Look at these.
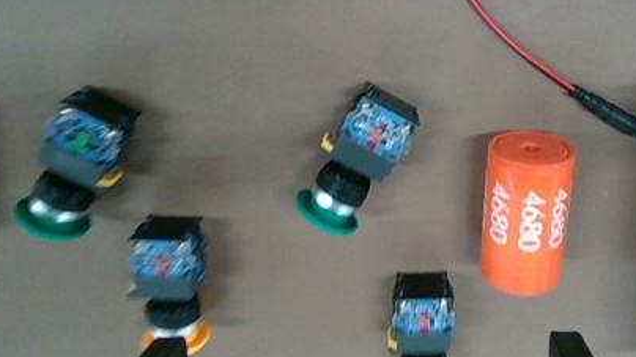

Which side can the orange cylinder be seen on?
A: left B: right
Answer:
B: right
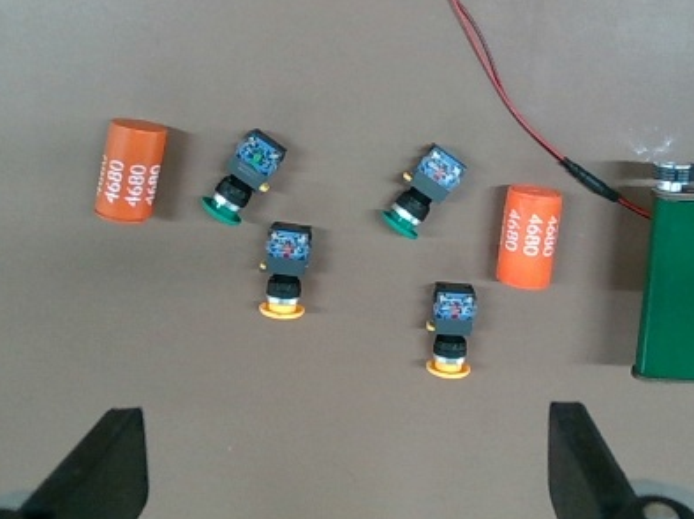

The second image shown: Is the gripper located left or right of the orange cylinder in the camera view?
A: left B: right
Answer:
B: right
